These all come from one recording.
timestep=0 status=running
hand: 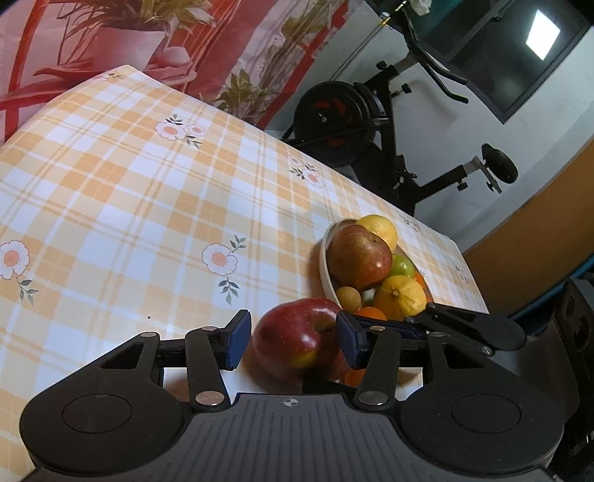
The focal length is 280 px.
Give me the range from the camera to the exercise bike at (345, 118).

124.8 centimeters

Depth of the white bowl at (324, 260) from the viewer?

25.4 centimeters

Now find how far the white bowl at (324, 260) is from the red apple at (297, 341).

12.1 centimeters

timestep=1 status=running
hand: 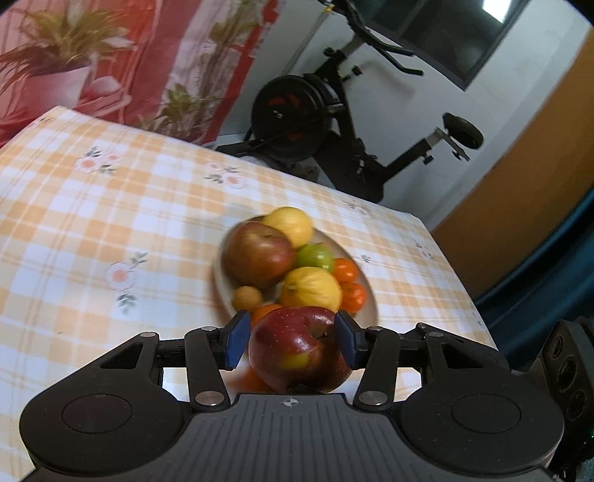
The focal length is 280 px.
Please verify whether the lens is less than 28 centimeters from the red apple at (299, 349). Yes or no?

Yes

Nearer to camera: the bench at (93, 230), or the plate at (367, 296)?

The bench

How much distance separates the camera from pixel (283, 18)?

106.9 centimeters

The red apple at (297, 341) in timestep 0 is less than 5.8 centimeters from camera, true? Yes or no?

No

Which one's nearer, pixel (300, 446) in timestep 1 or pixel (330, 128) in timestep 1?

Pixel (300, 446) in timestep 1

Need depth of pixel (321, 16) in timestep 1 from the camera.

118.5 centimeters

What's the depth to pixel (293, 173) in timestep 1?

152.4 centimeters

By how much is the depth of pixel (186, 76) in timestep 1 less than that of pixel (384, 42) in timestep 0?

62.2 centimeters

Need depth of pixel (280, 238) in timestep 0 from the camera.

28.0 centimeters

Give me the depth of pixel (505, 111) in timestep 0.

105.2 centimeters

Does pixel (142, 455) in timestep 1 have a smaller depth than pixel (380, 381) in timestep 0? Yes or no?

Yes

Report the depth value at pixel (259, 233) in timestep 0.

26.6 centimeters

